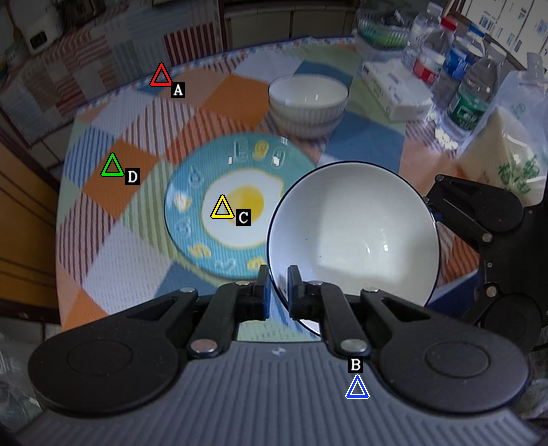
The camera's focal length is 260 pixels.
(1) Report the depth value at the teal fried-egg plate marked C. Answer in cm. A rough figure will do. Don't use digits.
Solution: thirty-two centimetres
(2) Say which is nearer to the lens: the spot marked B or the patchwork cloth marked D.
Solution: the spot marked B
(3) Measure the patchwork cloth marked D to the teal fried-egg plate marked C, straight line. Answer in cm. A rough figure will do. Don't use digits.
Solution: twenty-four centimetres
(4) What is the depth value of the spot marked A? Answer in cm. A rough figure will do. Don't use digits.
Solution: forty-nine centimetres
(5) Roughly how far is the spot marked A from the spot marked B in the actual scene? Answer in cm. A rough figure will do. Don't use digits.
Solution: sixty-four centimetres
